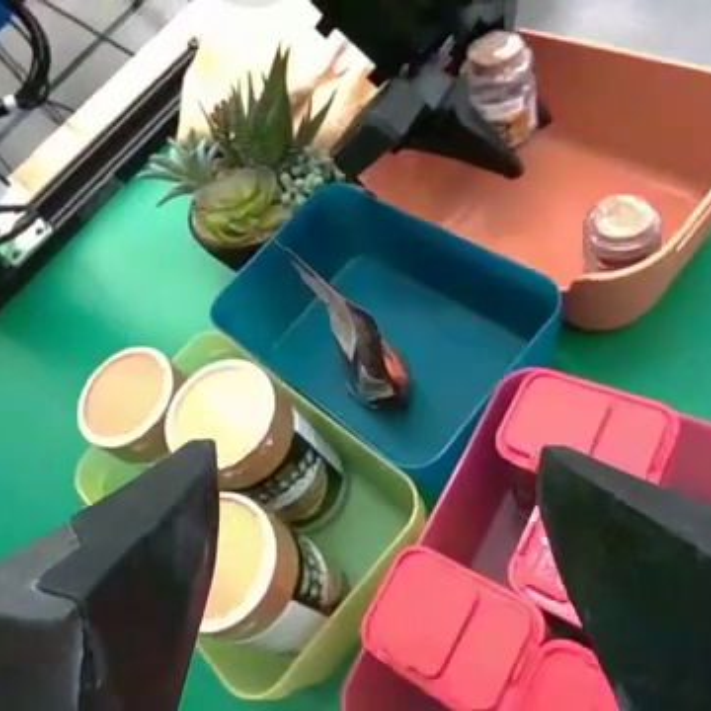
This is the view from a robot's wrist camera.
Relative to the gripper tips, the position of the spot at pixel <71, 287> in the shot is higher.
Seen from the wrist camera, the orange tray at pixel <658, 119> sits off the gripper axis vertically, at 57 mm up.
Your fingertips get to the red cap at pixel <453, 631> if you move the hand 39 mm right, 126 mm down and 96 mm forward.
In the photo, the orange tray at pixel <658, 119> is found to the right of the gripper.
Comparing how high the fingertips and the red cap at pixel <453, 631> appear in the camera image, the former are higher.
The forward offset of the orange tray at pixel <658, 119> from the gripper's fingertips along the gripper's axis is 314 mm.
